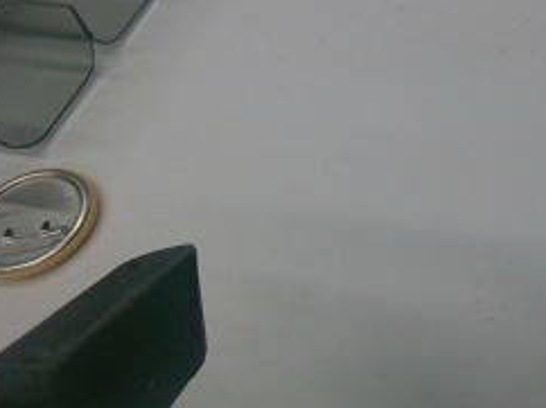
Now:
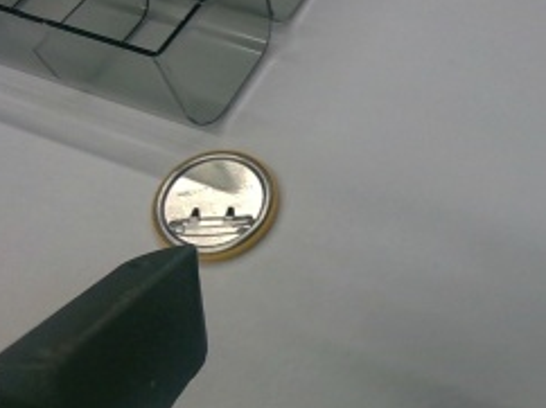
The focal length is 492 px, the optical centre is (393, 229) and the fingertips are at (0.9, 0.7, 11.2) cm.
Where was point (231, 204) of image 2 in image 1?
[46, 219]
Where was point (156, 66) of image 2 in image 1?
out of view
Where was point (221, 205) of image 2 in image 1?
[36, 222]
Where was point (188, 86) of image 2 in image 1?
out of view
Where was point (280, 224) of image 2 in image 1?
[100, 231]
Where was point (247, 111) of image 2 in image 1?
[74, 132]
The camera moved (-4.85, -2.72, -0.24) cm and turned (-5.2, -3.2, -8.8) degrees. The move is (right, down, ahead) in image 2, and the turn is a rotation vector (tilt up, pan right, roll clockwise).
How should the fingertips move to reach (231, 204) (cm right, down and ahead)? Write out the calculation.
Same point in image 1: (46, 219)
Lens distortion: small
Without the rotation = (46, 219) rotated by (5.2, 3.2, 8.8) degrees = (91, 126)
Shift in x = 91 - 231 = -140 px
Pixels from centre = 91 - 393 = -302 px
Depth = (focal length · move right - pixels from centre · move ahead) / shift = (492 · (-4.85) - (-302) · (-0.24)) / (-140) = (-2386.2 - 72.48) / (-140) = -2458.68 / (-140) = 17.6 cm
Right of the camera = (x - centre x) · depth / focal length = (231 - 393) · 17.6 / 492 = -5.8 cm
Down from the camera = (y - centre y) · depth / focal length = (204 - 229) · 17.6 / 492 = -0.9 cm
Offset = (right, down, depth) - fingertips = (-5.8, -0.9, 17.6) - (0.9, 0.7, 11.2) = (-6.7, -1.6, 6.4) cm
Between the fingers? no
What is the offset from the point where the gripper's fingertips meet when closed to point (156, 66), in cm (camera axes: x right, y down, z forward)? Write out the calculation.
Same point in image 1: out of view, so can't triangulate
Estimated depth ≈ 15.2 cm
Right of the camera = (x - centre x) · depth / focal length = (156 - 393) · 15.2 / 492 = -7.3 cm
Down from the camera = (y - centre y) · depth / focal length = (66 - 229) · 15.2 / 492 = -5.0 cm
Offset = (right, down, depth) - fingertips = (-7.3, -5.0, 15.2) - (0.9, 0.7, 11.2) = (-8.2, -5.7, 4.0) cm
Between the fingers? no
